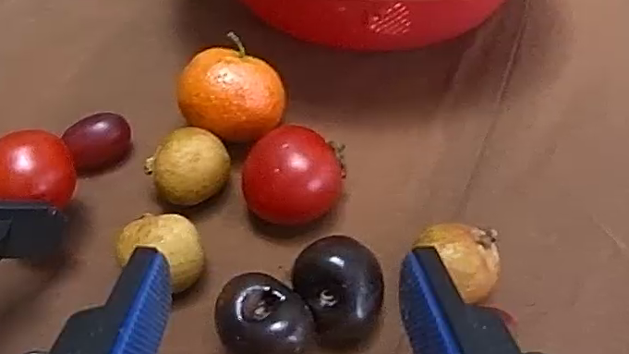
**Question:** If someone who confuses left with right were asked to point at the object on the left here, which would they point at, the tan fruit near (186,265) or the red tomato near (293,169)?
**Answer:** the red tomato

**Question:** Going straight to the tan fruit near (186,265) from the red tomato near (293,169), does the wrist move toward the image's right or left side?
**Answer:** left

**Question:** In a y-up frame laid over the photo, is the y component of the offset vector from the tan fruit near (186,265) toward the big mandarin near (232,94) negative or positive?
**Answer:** positive

